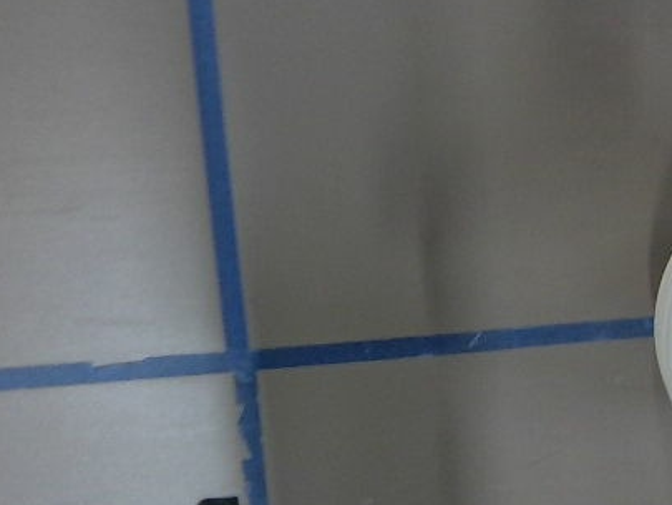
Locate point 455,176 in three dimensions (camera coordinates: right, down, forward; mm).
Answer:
(52, -33, 333)

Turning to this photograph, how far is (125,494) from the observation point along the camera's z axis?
0.359 meters

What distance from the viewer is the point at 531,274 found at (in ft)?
1.124

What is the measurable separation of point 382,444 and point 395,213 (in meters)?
0.108

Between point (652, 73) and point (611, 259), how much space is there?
3.36 inches

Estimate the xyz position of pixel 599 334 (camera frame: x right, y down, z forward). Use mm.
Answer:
(123, 39, 349)

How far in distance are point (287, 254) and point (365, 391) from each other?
7.2 cm

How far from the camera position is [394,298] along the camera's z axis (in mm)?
344

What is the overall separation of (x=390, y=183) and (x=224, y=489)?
15.8 cm

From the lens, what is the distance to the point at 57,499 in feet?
1.179

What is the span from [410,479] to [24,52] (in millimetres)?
249

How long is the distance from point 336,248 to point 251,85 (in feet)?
0.256

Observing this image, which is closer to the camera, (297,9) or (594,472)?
(297,9)

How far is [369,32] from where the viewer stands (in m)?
0.321

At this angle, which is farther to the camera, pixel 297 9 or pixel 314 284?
pixel 314 284

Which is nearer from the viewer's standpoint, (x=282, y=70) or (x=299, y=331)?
(x=282, y=70)

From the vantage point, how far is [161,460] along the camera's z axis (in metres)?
0.357

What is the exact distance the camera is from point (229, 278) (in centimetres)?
34.1

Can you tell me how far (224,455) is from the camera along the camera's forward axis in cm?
35.7

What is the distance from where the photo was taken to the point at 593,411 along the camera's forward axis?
35.6cm

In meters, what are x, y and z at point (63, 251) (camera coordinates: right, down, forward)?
(-0.114, -0.001, 0.338)
